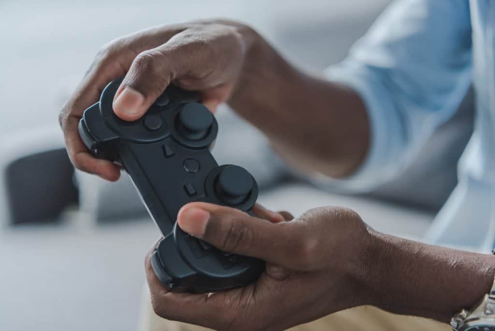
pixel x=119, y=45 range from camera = 25 inches
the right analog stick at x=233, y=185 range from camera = 22 inches
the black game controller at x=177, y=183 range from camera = 23 inches
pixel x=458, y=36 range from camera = 32 inches
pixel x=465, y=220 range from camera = 31 inches
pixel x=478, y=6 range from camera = 28 inches
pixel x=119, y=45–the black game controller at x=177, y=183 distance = 5 inches
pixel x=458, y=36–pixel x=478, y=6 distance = 4 inches
